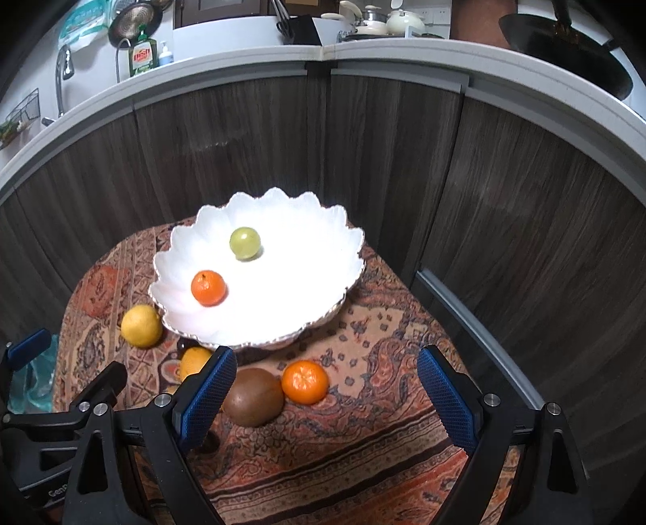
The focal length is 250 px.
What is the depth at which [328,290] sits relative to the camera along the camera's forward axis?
0.32 m

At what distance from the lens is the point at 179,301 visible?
0.28m

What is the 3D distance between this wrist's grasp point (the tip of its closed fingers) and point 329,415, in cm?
14.1

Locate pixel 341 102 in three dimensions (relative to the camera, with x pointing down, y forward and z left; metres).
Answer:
(-0.390, 0.452, -0.032)

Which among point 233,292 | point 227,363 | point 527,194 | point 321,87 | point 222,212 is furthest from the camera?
point 321,87

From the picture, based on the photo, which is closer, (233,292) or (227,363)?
(227,363)

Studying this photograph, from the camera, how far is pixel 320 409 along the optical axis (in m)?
0.23

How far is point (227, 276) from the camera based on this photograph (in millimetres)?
348

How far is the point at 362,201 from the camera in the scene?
0.54 m

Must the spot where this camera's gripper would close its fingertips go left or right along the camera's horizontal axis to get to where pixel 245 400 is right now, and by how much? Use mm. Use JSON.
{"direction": "left", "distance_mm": 73}

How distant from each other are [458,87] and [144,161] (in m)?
0.60

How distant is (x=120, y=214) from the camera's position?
17.06 inches

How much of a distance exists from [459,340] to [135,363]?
20.68 inches

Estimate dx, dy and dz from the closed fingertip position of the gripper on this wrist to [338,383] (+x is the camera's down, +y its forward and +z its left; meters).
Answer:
(0.076, 0.121, -0.011)

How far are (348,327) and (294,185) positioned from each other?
48.7cm

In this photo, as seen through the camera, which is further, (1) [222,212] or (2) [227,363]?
(1) [222,212]

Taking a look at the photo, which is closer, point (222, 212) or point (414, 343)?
point (414, 343)

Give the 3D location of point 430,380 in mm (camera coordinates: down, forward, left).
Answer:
(44, 94, -44)

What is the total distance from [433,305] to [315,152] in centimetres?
48.5

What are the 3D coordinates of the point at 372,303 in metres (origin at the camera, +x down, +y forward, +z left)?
(0.033, 0.325, -0.060)

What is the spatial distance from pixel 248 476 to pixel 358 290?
0.878ft

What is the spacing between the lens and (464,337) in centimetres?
39.2

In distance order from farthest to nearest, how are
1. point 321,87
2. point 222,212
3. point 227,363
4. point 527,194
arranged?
point 321,87
point 222,212
point 527,194
point 227,363

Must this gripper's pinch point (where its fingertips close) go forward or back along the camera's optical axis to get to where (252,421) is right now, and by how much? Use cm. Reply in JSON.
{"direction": "forward", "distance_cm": 6.2}

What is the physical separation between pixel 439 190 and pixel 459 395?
0.34m

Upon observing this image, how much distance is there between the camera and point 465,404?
0.07m

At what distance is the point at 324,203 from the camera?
2.383ft
